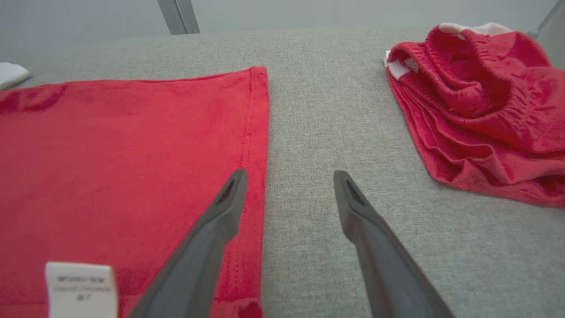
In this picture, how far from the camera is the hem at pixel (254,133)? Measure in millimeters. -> About 161 mm
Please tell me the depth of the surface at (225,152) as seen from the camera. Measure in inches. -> About 6.0 in
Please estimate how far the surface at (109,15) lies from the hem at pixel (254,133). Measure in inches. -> About 24.2 in
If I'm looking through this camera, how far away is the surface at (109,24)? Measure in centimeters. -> About 51.5 cm
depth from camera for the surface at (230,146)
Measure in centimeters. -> About 15.4 cm
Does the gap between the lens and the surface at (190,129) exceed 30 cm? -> No
